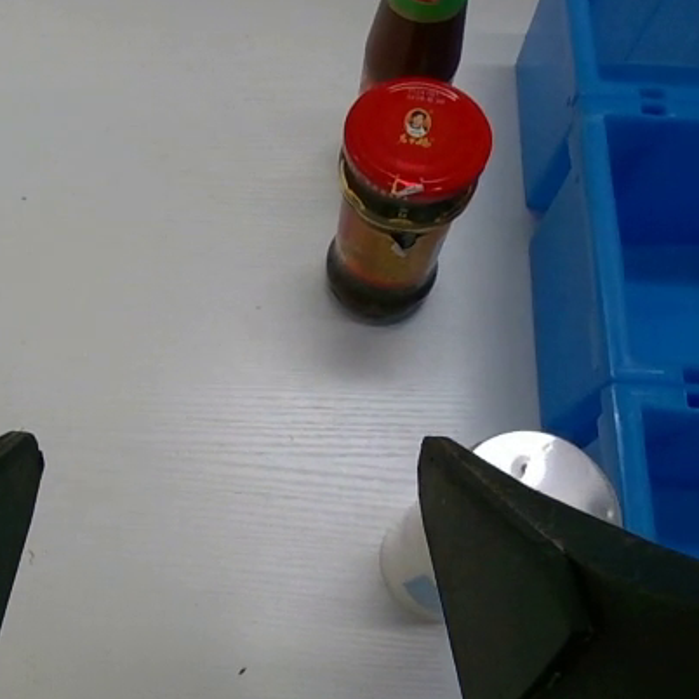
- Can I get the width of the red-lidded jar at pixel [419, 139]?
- Approximately 56 mm
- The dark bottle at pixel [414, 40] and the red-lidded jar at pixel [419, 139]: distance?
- Approximately 84 mm
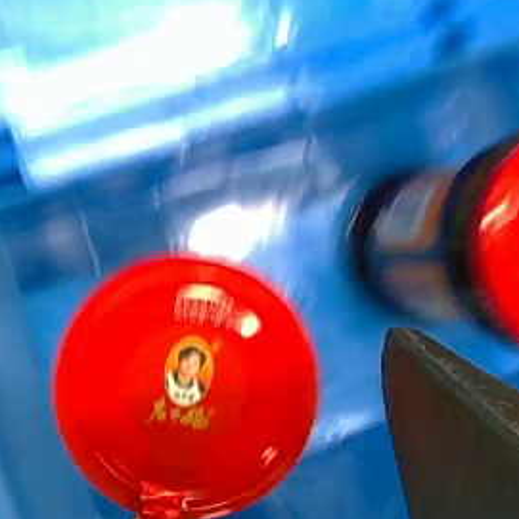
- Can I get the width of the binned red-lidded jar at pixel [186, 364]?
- Approximately 66 mm
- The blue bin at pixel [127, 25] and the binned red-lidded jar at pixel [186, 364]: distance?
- Approximately 188 mm
